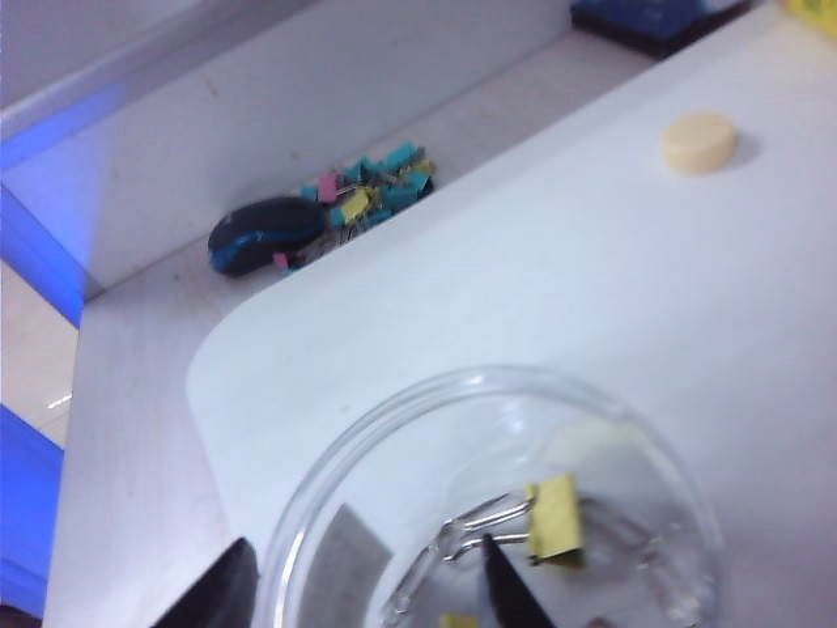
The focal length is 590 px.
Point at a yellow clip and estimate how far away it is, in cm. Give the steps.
Pixel: (556, 517)
Endpoints: (554, 477), (556, 556)
Size in pixels = sqrt((556 - 554)**2 + (556 - 477)**2) = 79 px
Real size ~ 2.5 cm
Depth = focal length * real size / size in pixels = 590 * 2.5 / 79 = 18.7 cm
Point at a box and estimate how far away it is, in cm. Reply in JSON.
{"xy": [378, 419], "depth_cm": 16.4}
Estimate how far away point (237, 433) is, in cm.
27.5
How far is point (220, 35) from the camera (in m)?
0.471
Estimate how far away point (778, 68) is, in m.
0.313
